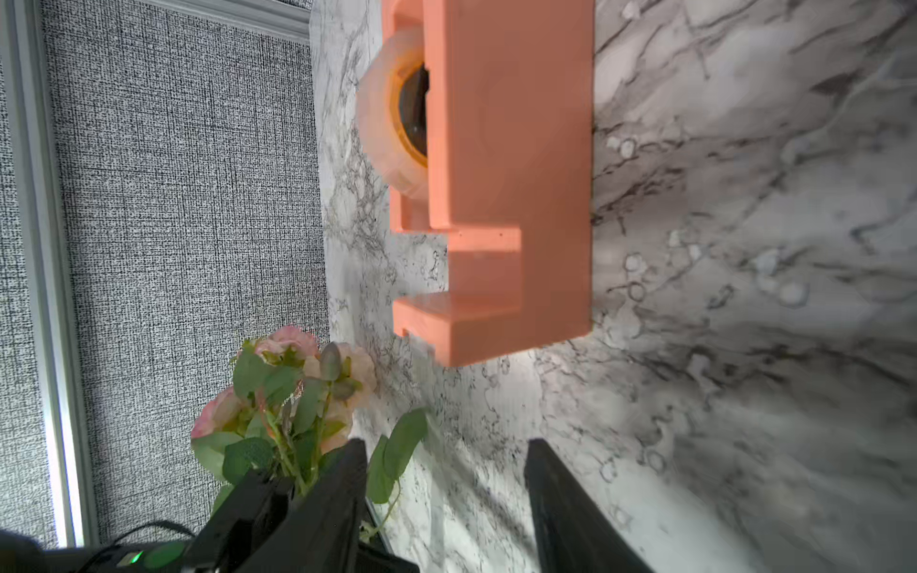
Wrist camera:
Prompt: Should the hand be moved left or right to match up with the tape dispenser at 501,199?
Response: right

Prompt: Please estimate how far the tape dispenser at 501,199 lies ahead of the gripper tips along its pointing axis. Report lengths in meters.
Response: 0.031

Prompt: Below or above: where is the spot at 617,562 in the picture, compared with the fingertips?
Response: below

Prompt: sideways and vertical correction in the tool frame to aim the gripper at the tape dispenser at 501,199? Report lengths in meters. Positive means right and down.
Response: [0.015, -0.065]

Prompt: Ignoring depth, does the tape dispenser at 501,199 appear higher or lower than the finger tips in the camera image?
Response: higher

